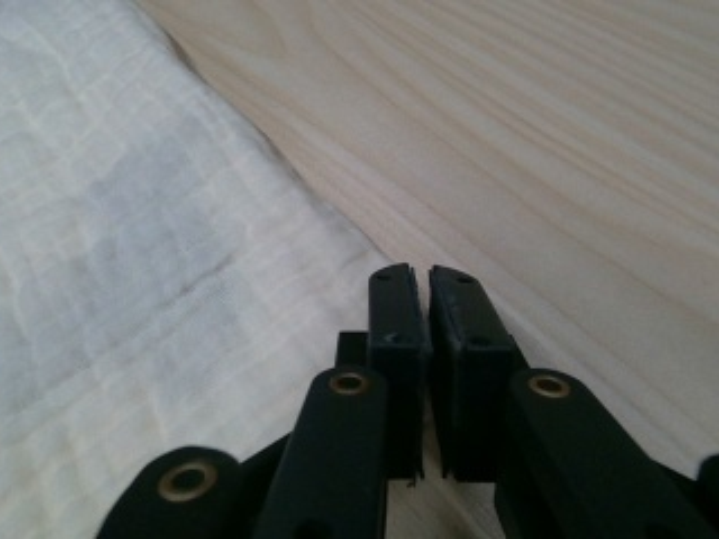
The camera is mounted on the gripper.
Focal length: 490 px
Measured from the camera, pixel <149, 385> is 11.5 cm away.
Pixel <589, 158> has a depth from the camera of 13.5 cm.
From the camera's viewpoint, the closer of pixel <657, 174> and pixel <628, 39> is pixel <657, 174>.
